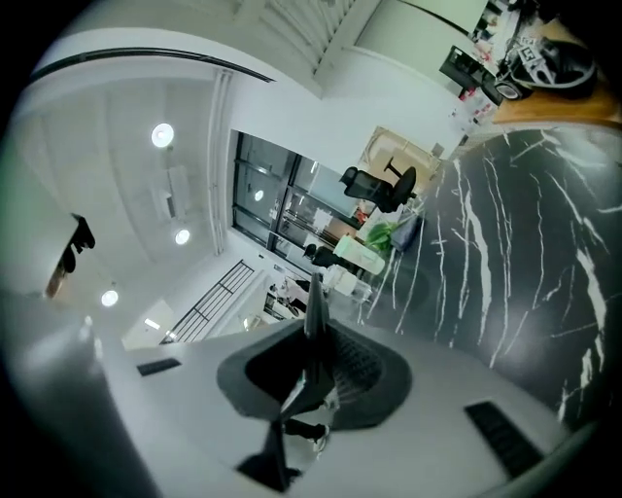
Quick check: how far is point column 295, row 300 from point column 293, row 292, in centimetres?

~25.3 centimetres

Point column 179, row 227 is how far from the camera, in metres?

~3.485 metres

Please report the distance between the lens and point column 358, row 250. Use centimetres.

~52.0 centimetres

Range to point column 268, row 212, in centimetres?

~451.9 centimetres

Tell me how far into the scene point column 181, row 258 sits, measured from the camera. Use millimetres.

~3901 millimetres

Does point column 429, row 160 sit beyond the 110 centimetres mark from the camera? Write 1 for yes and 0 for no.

1

